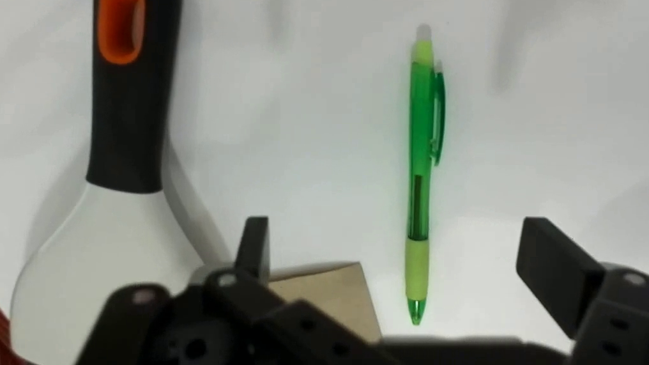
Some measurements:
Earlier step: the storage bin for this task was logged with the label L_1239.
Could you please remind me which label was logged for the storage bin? The storage bin was logged with the label L_1239.
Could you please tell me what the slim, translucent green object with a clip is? It is a pen.
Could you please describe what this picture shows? A black gripper is positioned above a white surface holding a green pen, a utensil with a black handle and a pale, wide head, and a tan object that is partly hidden.
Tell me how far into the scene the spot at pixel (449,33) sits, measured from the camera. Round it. From where the picture was taken, the spot at pixel (449,33) is about 20 cm away.
